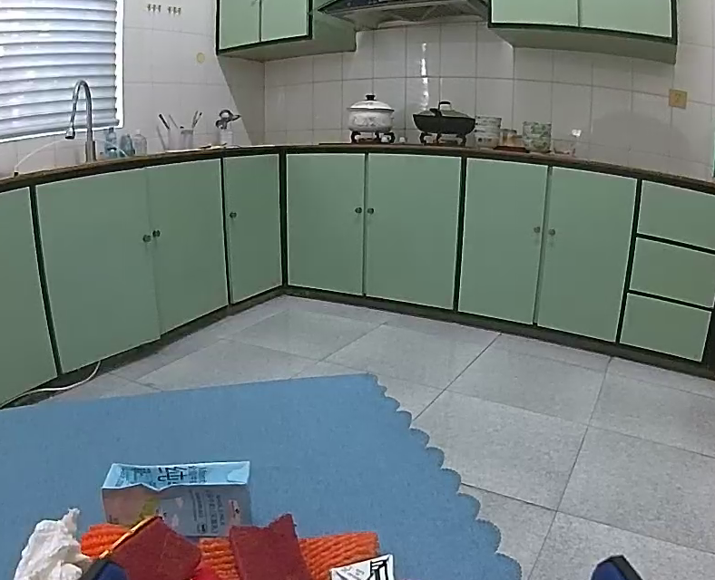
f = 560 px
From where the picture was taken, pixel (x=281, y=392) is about 61 cm away.
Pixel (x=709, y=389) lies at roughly 184 cm from the camera.
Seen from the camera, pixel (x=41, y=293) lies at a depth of 168 cm.
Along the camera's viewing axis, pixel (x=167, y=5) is 256 cm out.
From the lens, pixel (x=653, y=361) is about 205 cm away.
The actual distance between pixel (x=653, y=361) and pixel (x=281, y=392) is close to 194 cm.
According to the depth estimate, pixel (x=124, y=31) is 237 cm from the camera.
